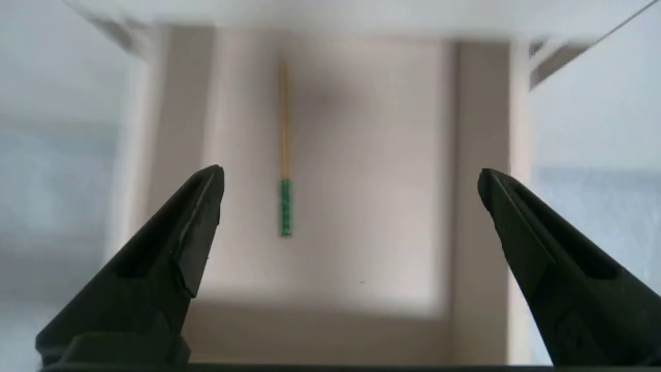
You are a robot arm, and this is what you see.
Q: Camera distance of the chopsticks @ (283, 155) in centimetres? Answer in a sentence.
A: That's 44 centimetres.
Q: Camera distance of the drawer floor @ (382, 186) in centimetres? Answer in a sentence.
A: That's 42 centimetres.
Q: Camera distance of the surface at (164, 123) in centimetres? Answer in a sentence.
A: That's 34 centimetres.
Q: Camera distance of the surface at (189, 137) in centimetres? Answer in a sentence.
A: That's 39 centimetres.
Q: Camera distance of the surface at (454, 286) in centimetres? Answer in a sentence.
A: That's 39 centimetres.
Q: Camera distance of the surface at (292, 120) in centimetres? Answer in a sentence.
A: That's 44 centimetres.
Q: Length of the straight line joining the surface at (482, 255) and the drawer floor @ (382, 186) in centimetres? Answer in a sentence.
A: I'd say 14 centimetres.
Q: Give the depth of the surface at (426, 144) relative to the camera. Report lengths in centimetres. Tell me briefly.
A: Estimated at 43 centimetres.
